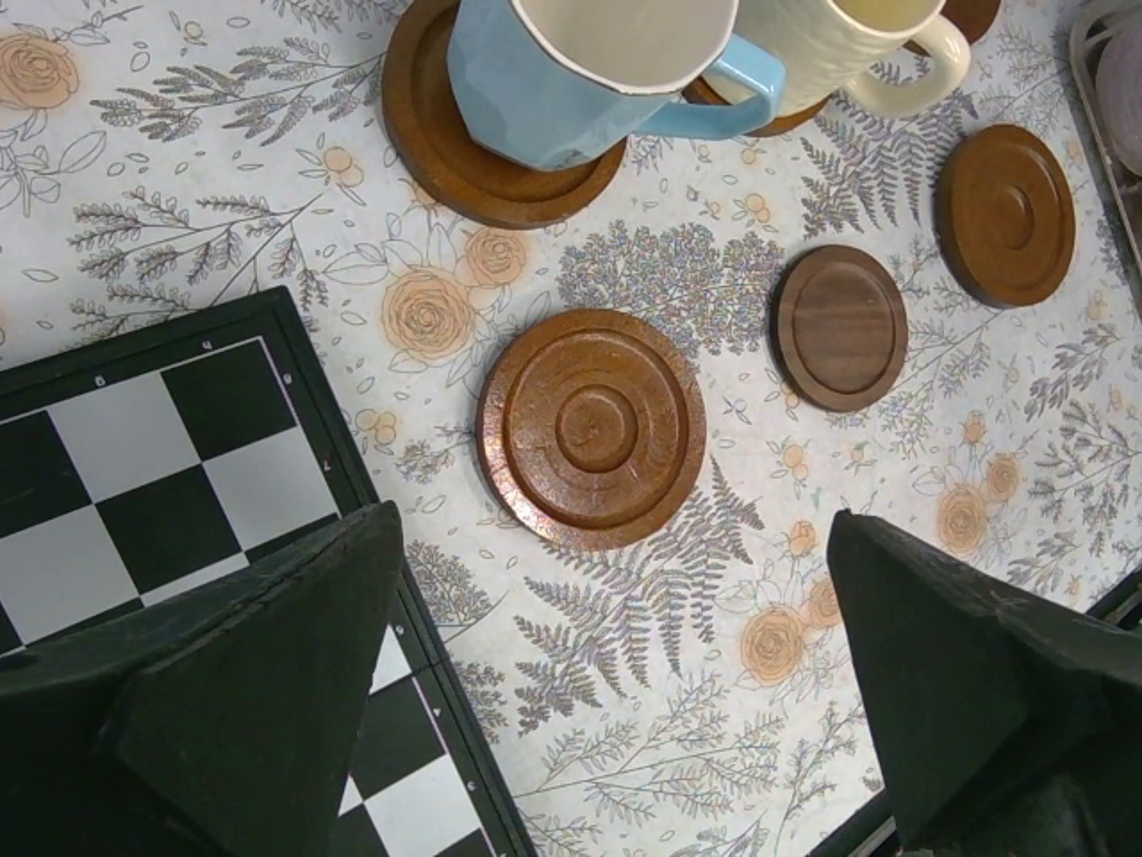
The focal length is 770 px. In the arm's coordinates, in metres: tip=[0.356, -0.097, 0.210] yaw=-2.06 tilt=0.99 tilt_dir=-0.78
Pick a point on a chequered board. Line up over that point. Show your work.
Chequered board: pixel (81, 495)
Where the gripper would land: (437, 503)
Error right in the image ≈ -0.124 m
Error up in the image ≈ 0.004 m
Image right, in the arm's axes = (cos(yaw), sin(yaw)) = (cos(-2.06), sin(-2.06)) = (-0.470, -0.883)
Image up, in the arm's axes = (-sin(yaw), cos(yaw)) = (0.883, -0.470)
Move = error right × image right + error up × image up = -0.124 × (-0.470, -0.883) + 0.004 × (0.883, -0.470) = (0.062, 0.108) m
Goal = tip + move = (0.356, -0.097) + (0.062, 0.108) = (0.418, 0.011) m
Length of the move = √(0.062² + 0.108²) = 0.125 m
Already lined up (within 0.02 m)? 0.125 ≥ 0.02, so no
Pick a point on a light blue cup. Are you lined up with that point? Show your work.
Light blue cup: pixel (570, 70)
Where the gripper would land: (437, 503)
Error right in the image ≈ 0.014 m
Error up in the image ≈ 0.133 m
Image right, in the arm's axes = (cos(yaw), sin(yaw)) = (cos(-2.06), sin(-2.06)) = (-0.470, -0.883)
Image up, in the arm's axes = (-sin(yaw), cos(yaw)) = (0.883, -0.470)
Move = error right × image right + error up × image up = 0.014 × (-0.470, -0.883) + 0.133 × (0.883, -0.470) = (0.111, -0.075) m
Goal = tip + move = (0.356, -0.097) + (0.111, -0.075) = (0.467, -0.172) m
Length of the move = √(0.111² + (-0.075)²) = 0.134 m
Lined up (within 0.02 m)? 0.134 ≥ 0.02, so no
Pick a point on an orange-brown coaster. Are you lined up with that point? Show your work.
Orange-brown coaster: pixel (1005, 209)
Where the gripper would land: (437, 503)
Error right in the image ≈ 0.333 m
Error up in the image ≈ 0.176 m
Image right, in the arm's axes = (cos(yaw), sin(yaw)) = (cos(-2.06), sin(-2.06)) = (-0.470, -0.883)
Image up, in the arm's axes = (-sin(yaw), cos(yaw)) = (0.883, -0.470)
Move = error right × image right + error up × image up = 0.333 × (-0.470, -0.883) + 0.176 × (0.883, -0.470) = (-0.001, -0.377) m
Goal = tip + move = (0.356, -0.097) + (-0.001, -0.377) = (0.355, -0.474) m
Length of the move = √((-0.001)² + (-0.377)²) = 0.377 m
Lined up (within 0.02 m)? 0.377 ≥ 0.02, so no
